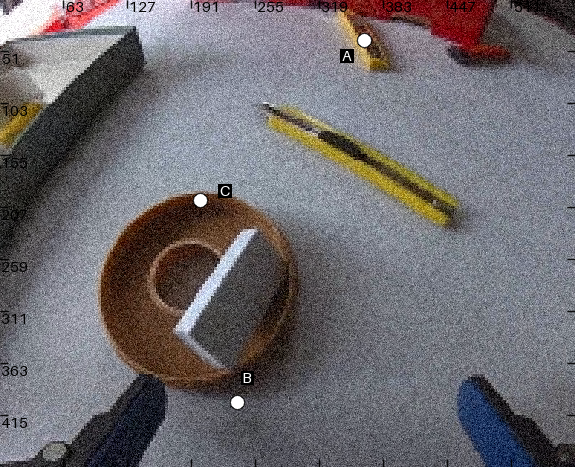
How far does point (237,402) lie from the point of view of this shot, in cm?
12.3
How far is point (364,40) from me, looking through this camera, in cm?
23.9
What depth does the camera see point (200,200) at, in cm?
15.4
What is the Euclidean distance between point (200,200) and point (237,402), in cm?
8.7
